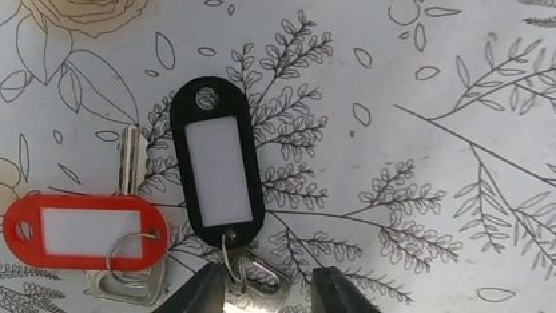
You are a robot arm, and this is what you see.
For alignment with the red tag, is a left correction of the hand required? yes
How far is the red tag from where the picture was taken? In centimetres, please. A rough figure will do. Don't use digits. fifteen centimetres
